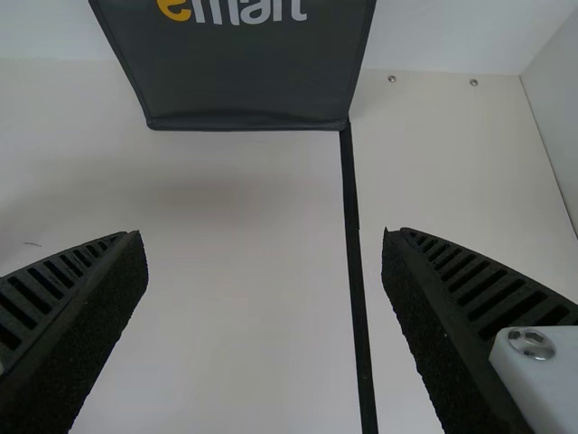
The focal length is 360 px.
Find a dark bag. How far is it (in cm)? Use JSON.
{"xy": [209, 65], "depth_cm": 41.6}
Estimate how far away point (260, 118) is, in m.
0.51
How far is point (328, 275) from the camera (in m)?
0.45
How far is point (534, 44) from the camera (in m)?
0.56
